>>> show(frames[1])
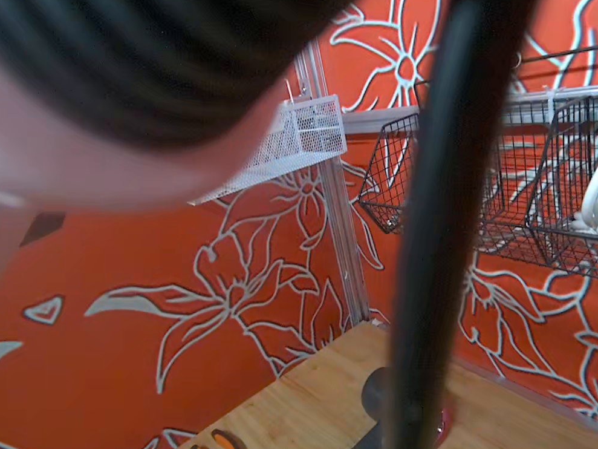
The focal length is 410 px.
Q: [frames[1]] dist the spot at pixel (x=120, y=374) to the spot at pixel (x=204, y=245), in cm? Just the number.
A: 21.7
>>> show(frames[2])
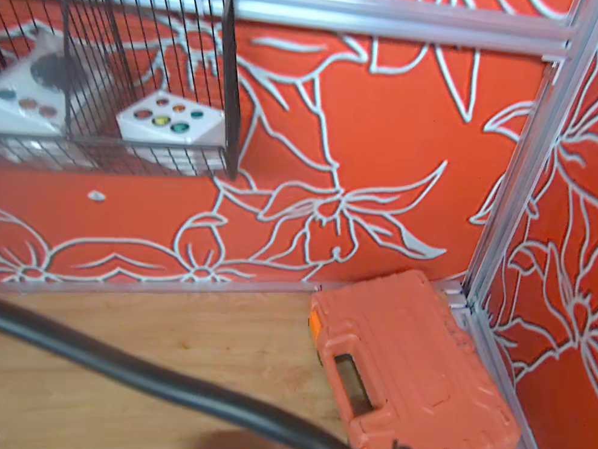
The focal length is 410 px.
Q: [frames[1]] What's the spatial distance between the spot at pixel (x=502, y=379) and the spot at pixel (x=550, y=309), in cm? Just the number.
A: 15.9
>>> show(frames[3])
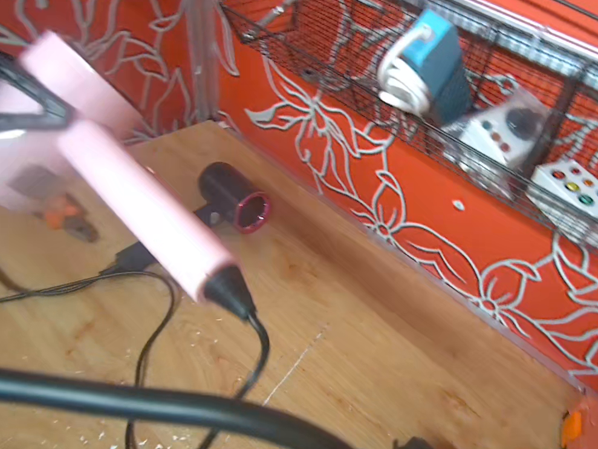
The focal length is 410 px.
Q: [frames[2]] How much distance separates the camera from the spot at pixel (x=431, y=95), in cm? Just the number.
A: 51.2
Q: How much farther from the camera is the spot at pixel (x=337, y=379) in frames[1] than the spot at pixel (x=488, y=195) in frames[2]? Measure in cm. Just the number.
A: 11.1
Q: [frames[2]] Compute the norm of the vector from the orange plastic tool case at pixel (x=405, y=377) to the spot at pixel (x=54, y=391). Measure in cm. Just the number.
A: 41.9
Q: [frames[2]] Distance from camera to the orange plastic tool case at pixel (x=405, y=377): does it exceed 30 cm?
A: yes
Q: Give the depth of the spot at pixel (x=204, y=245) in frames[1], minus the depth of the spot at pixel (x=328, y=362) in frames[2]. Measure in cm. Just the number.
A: 20.1
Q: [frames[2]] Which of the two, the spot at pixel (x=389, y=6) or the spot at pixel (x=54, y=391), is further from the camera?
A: spot at pixel (x=54, y=391)
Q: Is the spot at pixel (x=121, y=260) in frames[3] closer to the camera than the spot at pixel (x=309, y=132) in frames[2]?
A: no
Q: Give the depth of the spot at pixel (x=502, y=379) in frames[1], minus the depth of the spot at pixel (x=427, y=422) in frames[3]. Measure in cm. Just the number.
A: 9.3
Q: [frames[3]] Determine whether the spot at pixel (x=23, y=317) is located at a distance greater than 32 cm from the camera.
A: yes
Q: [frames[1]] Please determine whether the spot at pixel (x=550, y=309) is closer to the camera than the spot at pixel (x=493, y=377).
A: yes
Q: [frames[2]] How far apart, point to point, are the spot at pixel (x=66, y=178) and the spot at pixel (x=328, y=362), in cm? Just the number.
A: 40.0
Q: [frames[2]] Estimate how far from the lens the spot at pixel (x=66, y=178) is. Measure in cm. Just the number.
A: 59.5
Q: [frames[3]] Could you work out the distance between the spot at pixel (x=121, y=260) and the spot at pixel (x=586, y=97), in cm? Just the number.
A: 64.6
